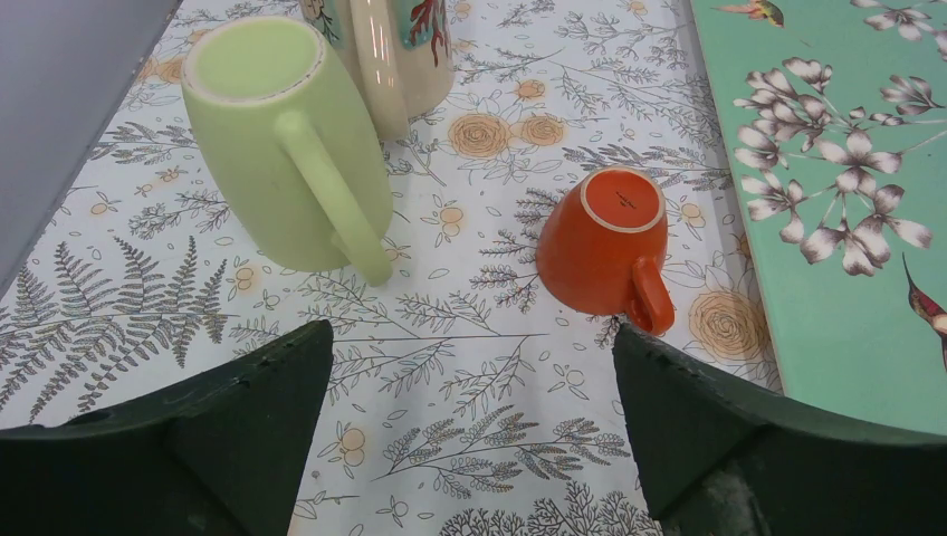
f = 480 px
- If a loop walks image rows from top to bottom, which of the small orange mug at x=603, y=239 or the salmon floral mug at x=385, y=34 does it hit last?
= the small orange mug
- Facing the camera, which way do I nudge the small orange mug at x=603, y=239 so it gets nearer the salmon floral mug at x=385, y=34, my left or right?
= right
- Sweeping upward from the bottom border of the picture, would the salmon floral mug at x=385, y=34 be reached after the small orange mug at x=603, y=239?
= yes
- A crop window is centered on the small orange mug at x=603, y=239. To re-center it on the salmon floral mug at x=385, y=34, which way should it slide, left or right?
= left
